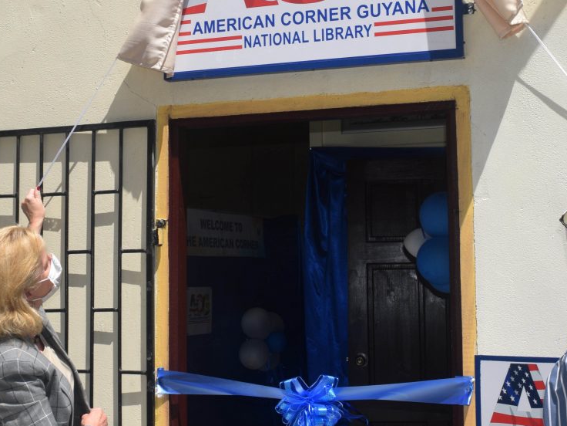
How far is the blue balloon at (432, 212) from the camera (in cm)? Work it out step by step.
Endpoints: (434, 193), (433, 236)
Actual size ≈ 22.8 cm
Apparent size = √((434 − 433)² + (236 − 193)²) = 43 px
Focal length ≈ 860 px
Distance = focal length × actual size ÷ apparent size = 860 × 22.8 ÷ 43 = 456.0 cm
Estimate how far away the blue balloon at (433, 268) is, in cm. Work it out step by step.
Endpoints: (438, 236), (438, 293)
Actual size ≈ 30.0 cm
Apparent size = 293 − 236 = 57 px
Distance = focal length × actual size ÷ apparent size = 860 × 30.0 ÷ 57 = 452.6 cm
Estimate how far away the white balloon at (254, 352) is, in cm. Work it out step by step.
Endpoints: (254, 338), (254, 370)
Actual size ≈ 24.6 cm
Apparent size = 370 − 338 = 32 px
Distance = focal length × actual size ÷ apparent size = 860 × 24.6 ÷ 32 = 661.1 cm
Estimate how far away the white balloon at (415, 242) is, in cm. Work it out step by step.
Endpoints: (422, 229), (406, 255)
Actual size ≈ 17.6 cm
Apparent size = √((422 − 406)² + (255 − 229)²) = 31 px
Distance = focal length × actual size ÷ apparent size = 860 × 17.6 ÷ 31 = 488.3 cm
